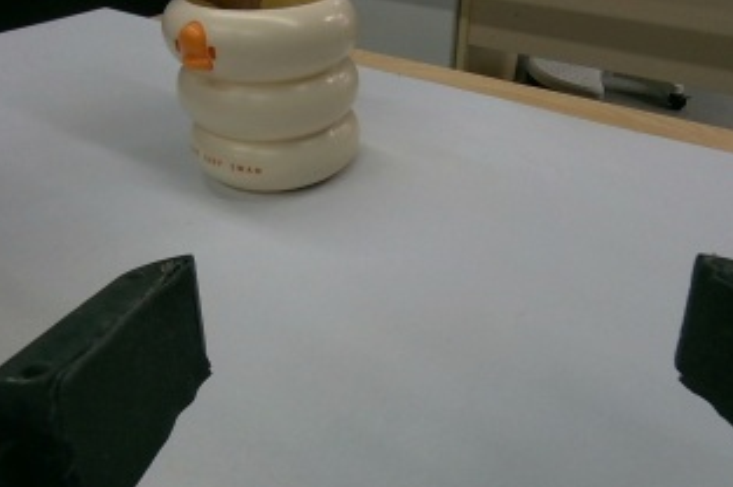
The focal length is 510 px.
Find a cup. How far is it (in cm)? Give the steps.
Location: (268, 90)
Edges: (184, 101), (357, 70)
Span in the image = sqrt((357 - 184)^2 + (101 - 70)^2) = 176 px
Physical span: about 9.5 cm
Distance = focal length * physical span / span in the image = 510 * 9.5 / 176 = 27.5 cm
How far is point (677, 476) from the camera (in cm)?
16.7
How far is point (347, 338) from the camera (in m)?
0.212
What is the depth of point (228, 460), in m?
0.169
